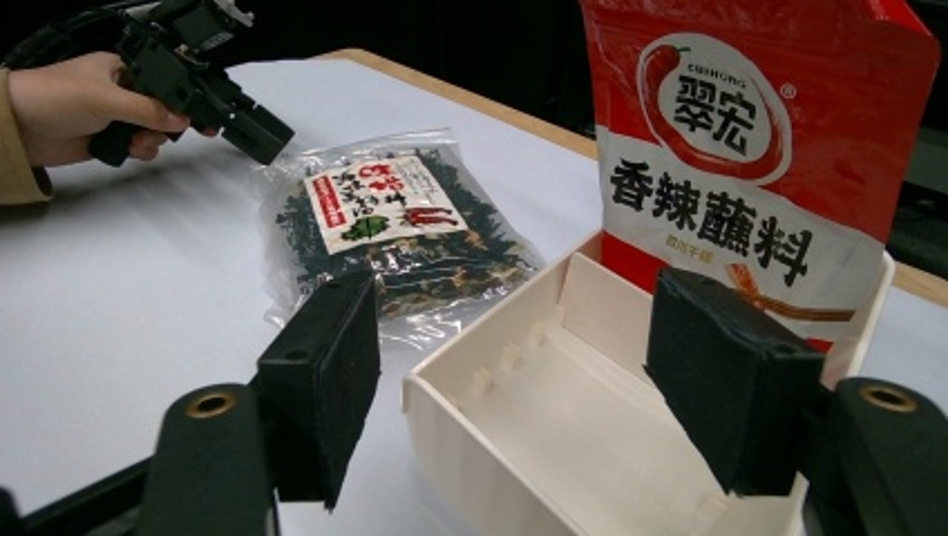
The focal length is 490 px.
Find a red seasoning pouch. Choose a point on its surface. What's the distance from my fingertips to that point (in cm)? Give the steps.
Where the fingertips would meet: at (511, 296), depth ≈ 11.2 cm
Red seasoning pouch: at (761, 94), depth ≈ 18.3 cm
Ahead = object depth - fingertip depth = 18.3 - 11.2 = 7.1 cm
Right of the fingertips ≈ 10.1 cm
Down from the fingertips ≈ -7.2 cm
Distance = √(ahead² + right² + down²) = √(7.1² + 10.1² + (-7.2)²) = 14.3 cm
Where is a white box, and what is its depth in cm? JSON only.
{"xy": [557, 452], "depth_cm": 25.0}
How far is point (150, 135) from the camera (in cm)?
38.6
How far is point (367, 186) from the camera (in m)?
0.387
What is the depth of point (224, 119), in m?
0.348
